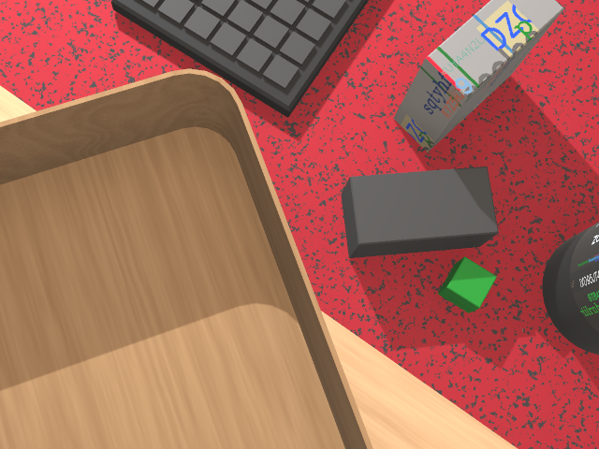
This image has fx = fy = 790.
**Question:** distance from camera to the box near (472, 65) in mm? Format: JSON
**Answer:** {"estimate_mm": 414}

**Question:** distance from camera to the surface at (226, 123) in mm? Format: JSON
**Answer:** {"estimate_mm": 451}

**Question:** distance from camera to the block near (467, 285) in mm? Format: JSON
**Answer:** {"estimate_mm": 449}

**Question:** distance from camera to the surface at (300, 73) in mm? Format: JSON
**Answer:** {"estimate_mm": 481}

